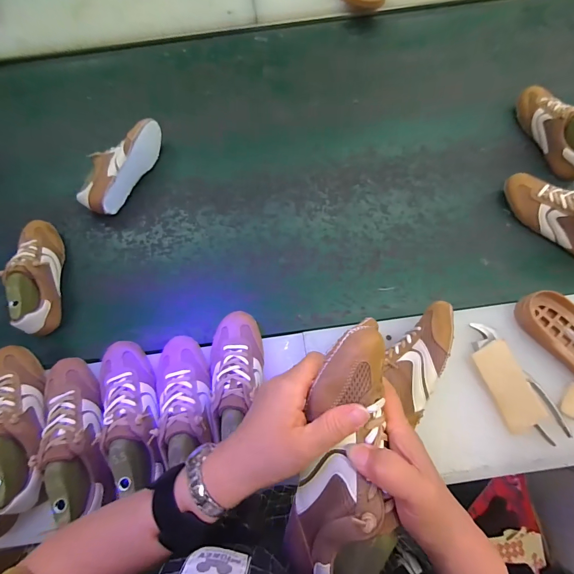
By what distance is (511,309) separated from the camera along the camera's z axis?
0.538 metres

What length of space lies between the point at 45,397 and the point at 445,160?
885 millimetres

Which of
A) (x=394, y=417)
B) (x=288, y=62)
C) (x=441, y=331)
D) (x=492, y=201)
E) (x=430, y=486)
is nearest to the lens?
(x=430, y=486)

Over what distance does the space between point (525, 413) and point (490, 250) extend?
0.315m

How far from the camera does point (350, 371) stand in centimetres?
25.5

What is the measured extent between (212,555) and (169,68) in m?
1.030

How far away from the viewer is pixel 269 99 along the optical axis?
0.801m

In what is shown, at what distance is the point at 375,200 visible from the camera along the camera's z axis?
683 mm

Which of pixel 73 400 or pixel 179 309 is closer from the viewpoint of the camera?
pixel 73 400

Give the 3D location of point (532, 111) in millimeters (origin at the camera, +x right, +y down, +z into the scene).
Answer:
(544, -390, 706)

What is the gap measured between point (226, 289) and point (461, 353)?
0.425 metres

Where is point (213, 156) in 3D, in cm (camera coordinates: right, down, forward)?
(-17.2, -30.5, 74.3)

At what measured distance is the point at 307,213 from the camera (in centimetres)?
67.7

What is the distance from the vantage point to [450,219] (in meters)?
0.660

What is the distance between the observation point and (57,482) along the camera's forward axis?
39.9cm

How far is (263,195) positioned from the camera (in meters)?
0.702

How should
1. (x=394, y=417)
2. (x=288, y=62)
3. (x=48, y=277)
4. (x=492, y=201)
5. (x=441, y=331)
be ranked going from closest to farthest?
(x=394, y=417)
(x=441, y=331)
(x=48, y=277)
(x=492, y=201)
(x=288, y=62)

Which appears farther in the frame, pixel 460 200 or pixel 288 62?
pixel 288 62

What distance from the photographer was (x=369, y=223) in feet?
2.176

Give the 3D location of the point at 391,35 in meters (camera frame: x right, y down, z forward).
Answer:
(0.285, -0.684, 0.867)

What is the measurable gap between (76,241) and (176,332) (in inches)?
11.57

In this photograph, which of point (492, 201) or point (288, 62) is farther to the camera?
point (288, 62)

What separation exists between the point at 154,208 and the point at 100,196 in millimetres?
103
